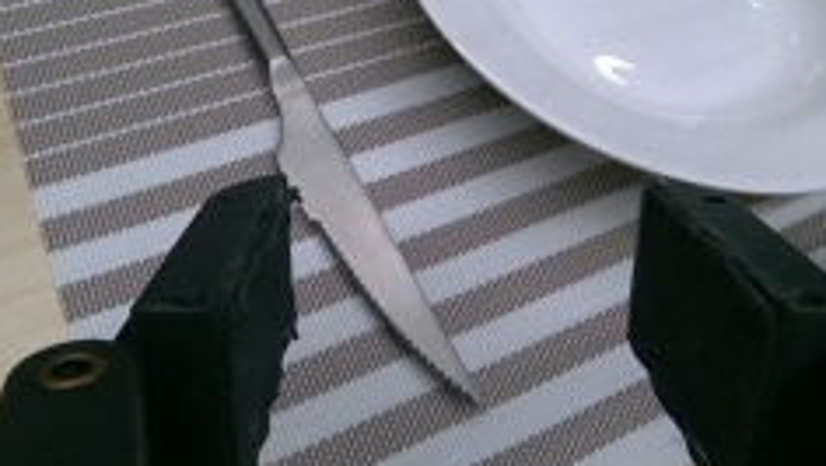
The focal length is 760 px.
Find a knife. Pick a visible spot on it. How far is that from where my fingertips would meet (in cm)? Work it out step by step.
Where the fingertips would meet: at (467, 250), depth ≈ 11.4 cm
Knife: at (337, 208), depth ≈ 23.4 cm
Forward = object depth - fingertip depth = 23.4 - 11.4 = 12.0 cm
Right of the fingertips ≈ -3.0 cm
Down from the fingertips ≈ -0.5 cm
Distance = sqrt(forward^2 + right^2 + down^2) = sqrt(12.0^2 + (-3.0)^2 + (-0.5)^2) = 12.4 cm
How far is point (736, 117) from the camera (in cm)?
26.5
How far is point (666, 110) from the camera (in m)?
0.266
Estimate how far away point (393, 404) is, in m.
0.208
